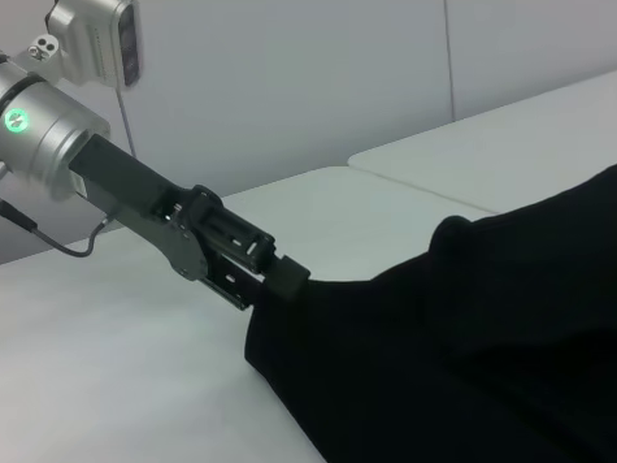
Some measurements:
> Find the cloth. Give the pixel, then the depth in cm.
(526, 350), 44.3 centimetres
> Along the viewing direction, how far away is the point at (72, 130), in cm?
roughly 43.7 centimetres
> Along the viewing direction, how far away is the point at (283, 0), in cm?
roughly 85.5 centimetres
